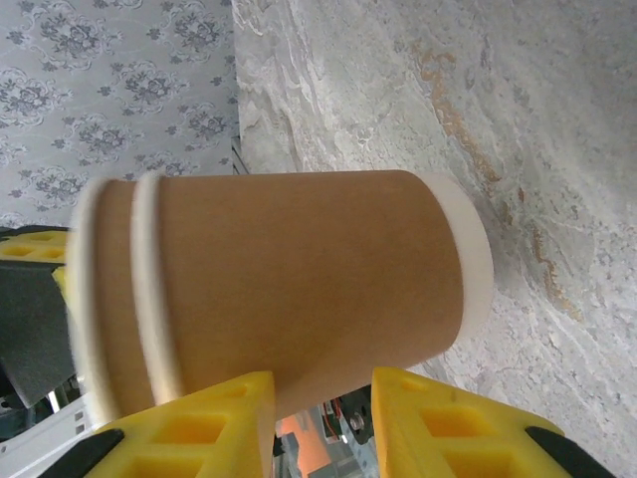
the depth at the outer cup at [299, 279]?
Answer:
Looks like 94 millimeters.
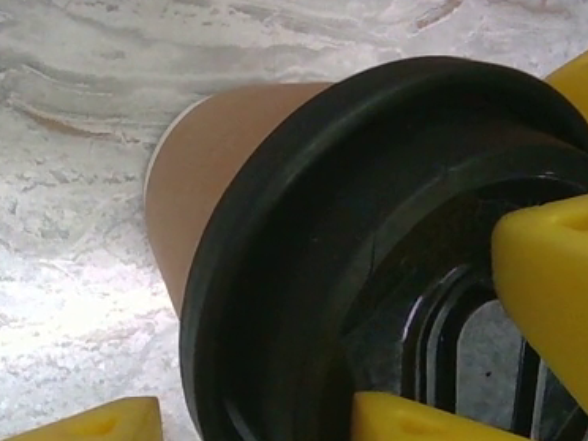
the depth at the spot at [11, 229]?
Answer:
Looks like 159 millimeters.
